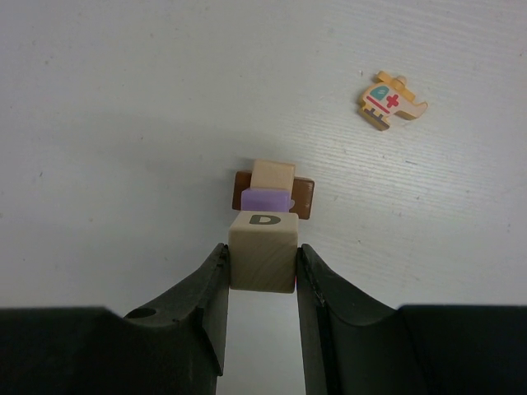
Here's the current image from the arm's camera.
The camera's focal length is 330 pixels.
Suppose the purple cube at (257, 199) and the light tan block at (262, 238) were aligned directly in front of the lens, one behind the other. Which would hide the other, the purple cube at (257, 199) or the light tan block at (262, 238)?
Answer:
the light tan block
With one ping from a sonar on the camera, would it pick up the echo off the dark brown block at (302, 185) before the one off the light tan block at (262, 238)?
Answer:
no
